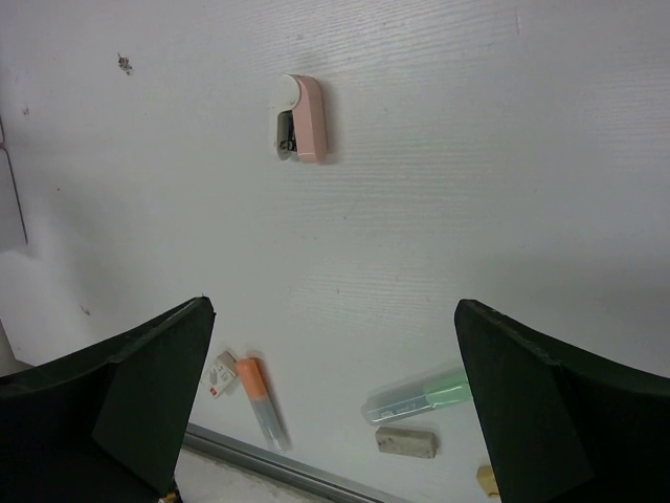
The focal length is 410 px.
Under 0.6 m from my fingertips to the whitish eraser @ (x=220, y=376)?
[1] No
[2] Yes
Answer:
[2] Yes
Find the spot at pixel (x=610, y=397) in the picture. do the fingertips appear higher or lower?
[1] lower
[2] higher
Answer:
[2] higher
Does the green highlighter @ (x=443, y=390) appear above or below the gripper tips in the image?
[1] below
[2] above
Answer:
[1] below
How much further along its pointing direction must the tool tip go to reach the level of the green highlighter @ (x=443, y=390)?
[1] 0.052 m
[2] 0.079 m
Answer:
[1] 0.052 m
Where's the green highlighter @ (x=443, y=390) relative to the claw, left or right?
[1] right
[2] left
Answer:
[1] right
